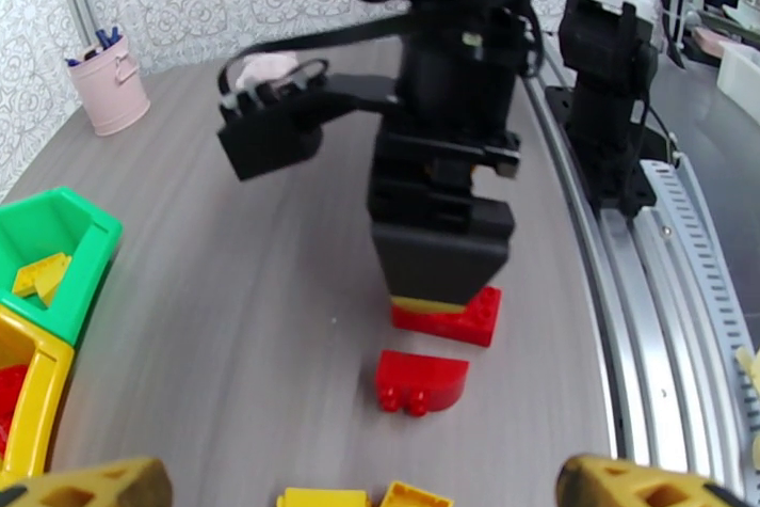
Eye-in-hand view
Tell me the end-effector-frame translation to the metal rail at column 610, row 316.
right 17.1 centimeters, down 6.0 centimeters, forward 15.9 centimeters

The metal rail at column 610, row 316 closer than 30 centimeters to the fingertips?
yes

